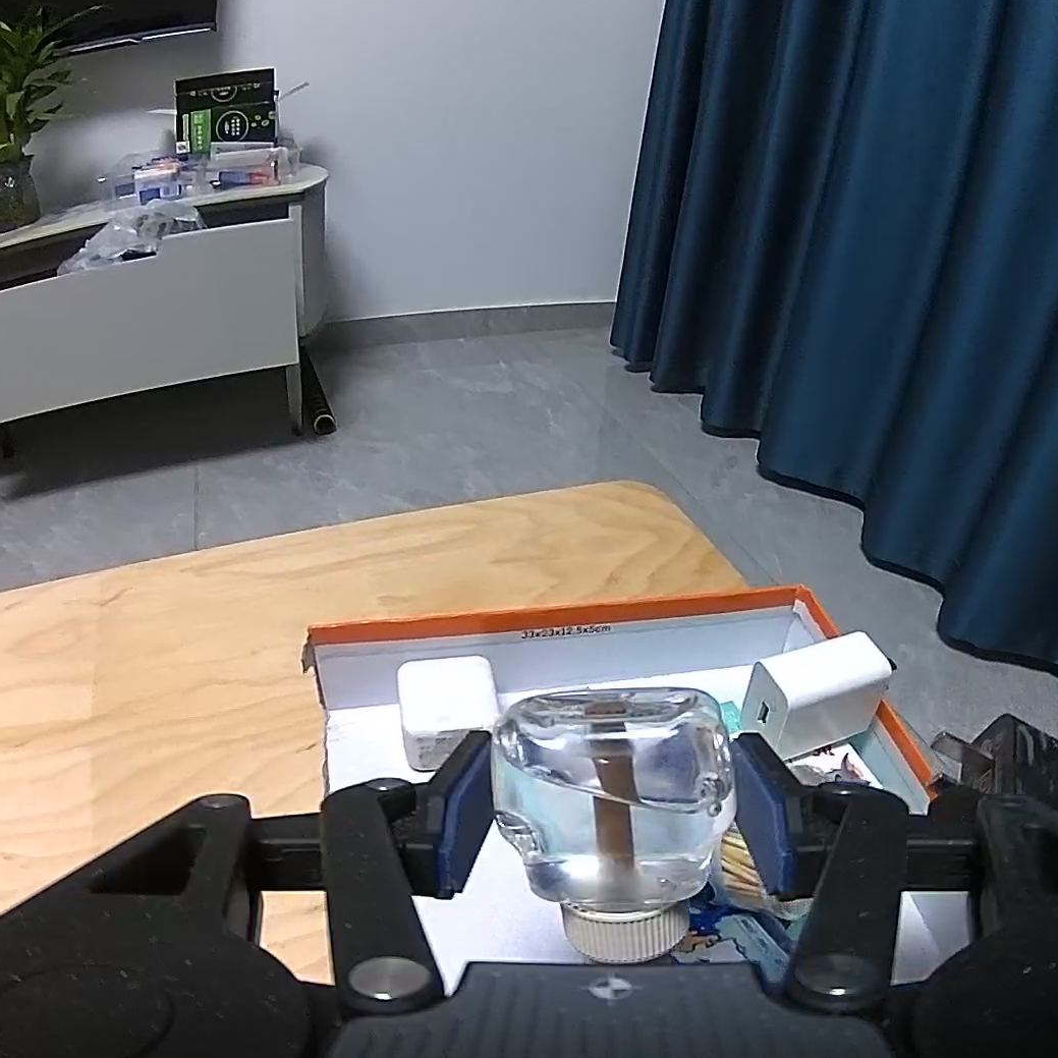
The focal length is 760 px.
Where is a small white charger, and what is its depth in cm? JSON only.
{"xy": [810, 698], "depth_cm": 26.8}
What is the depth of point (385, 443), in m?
1.257
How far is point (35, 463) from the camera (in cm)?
108.1
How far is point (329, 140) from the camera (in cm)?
124.1
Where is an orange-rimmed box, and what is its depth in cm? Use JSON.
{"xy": [702, 643], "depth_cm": 34.4}
